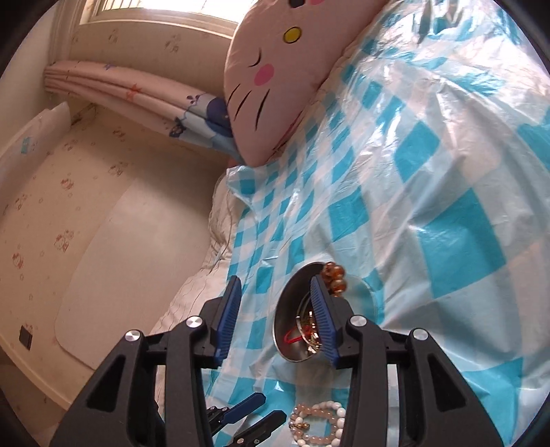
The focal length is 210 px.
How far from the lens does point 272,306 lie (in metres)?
0.312

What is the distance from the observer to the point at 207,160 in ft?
4.130

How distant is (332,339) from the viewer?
7.4cm

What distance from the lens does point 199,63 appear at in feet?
2.540

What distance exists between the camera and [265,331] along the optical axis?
0.310 m

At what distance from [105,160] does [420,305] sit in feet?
4.791

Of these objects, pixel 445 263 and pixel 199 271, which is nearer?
pixel 445 263

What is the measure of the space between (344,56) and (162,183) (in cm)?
104.7

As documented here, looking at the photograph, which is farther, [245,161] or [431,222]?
[245,161]

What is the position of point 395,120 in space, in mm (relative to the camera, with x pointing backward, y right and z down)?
(-206, 148, -137)

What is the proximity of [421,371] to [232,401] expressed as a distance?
336mm

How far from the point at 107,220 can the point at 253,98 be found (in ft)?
2.823

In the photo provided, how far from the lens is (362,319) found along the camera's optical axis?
0.077 m

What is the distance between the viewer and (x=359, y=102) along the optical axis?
13.36 inches

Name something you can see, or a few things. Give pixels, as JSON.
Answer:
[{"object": "white pearl bracelet", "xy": [317, 426]}]

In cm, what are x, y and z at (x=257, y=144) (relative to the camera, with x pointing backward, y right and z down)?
(-80.8, -7.7, -35.1)

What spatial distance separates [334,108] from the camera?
1.579ft
